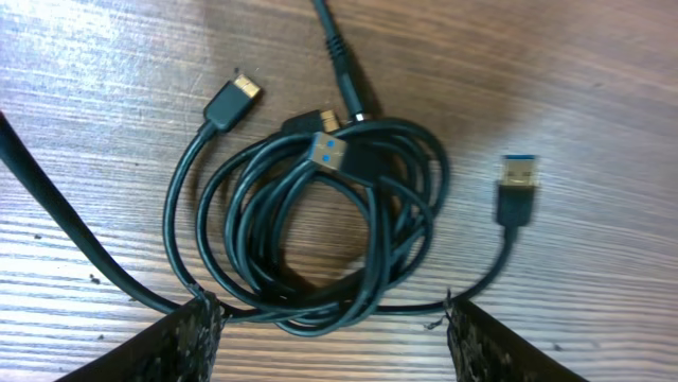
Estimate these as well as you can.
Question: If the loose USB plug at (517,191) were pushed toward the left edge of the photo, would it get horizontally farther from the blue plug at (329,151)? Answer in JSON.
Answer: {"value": "no"}

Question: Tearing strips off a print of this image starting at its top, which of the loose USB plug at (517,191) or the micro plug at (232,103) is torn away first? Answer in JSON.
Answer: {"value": "the micro plug"}

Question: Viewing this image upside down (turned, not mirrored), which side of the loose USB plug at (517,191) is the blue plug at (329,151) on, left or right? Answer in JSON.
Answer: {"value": "right"}

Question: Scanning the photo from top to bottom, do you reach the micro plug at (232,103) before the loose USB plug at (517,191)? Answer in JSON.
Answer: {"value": "yes"}

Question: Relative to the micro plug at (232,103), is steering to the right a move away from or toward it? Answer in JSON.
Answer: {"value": "away from"}

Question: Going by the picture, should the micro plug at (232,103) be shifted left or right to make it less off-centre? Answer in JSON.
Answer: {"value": "right"}

